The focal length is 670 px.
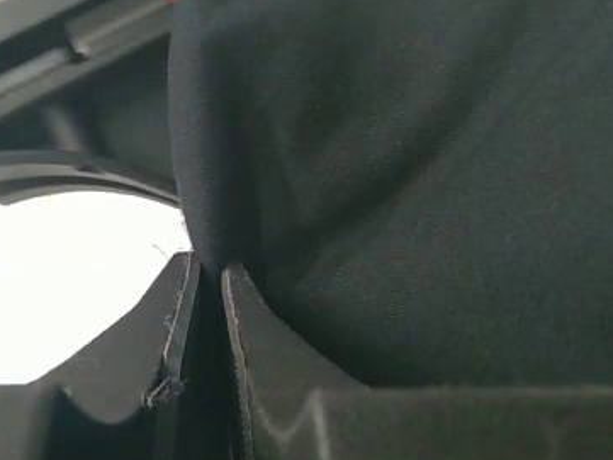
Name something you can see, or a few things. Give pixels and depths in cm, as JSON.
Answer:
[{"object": "cloth", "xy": [483, 97], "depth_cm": 18.2}]

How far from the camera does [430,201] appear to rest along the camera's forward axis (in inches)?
7.04

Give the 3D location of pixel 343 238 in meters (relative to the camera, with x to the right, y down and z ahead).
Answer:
(0.009, 0.002, 0.174)

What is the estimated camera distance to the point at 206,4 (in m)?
0.167

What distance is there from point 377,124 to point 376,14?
31 mm

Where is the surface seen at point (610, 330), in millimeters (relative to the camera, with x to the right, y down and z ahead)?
(73, 24, 174)

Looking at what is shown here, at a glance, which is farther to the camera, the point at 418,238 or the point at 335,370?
the point at 418,238

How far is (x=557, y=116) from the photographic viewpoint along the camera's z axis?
183 mm

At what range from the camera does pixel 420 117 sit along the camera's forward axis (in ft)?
0.584

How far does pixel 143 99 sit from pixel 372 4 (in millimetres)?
68

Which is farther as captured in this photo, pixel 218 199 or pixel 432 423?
pixel 218 199

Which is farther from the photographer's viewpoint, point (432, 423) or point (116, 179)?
point (116, 179)

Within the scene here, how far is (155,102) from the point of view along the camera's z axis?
0.600ft

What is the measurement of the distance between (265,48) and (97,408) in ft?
0.406

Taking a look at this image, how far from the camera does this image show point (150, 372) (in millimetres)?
82

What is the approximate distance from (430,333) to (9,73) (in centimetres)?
12.8

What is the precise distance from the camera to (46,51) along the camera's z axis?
0.171 metres

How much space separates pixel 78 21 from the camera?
0.554ft
